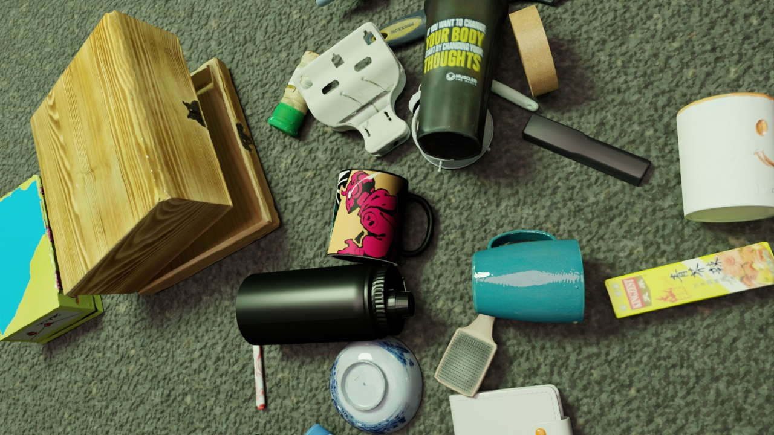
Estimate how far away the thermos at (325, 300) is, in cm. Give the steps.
Edges: (236, 311), (414, 299)
Actual size across the view ≈ 20.4 cm
Apparent size = √((414 − 236)² + (311 − 299)²) = 178 px
Focal length ≈ 550 px
Depth = focal length × actual size / apparent size = 550 × 20.4 / 178 = 63.0 cm
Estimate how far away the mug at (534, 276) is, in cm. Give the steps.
Edges: (472, 276), (583, 276)
Actual size across the view ≈ 11.5 cm
Apparent size = 583 − 472 = 111 px
Depth = focal length × actual size / apparent size = 550 × 11.5 / 111 = 57.0 cm
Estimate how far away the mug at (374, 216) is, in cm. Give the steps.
Edges: (333, 218), (434, 218)
Actual size across the view ≈ 11.8 cm
Apparent size = 434 − 333 = 101 px
Depth = focal length × actual size / apparent size = 550 × 11.8 / 101 = 64.3 cm
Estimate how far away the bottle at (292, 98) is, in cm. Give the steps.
Edges: (319, 54), (279, 130)
Actual size across the view ≈ 11.4 cm
Apparent size = √((319 − 279)² + (130 − 54)²) = 86 px
Depth = focal length × actual size / apparent size = 550 × 11.4 / 86 = 72.9 cm
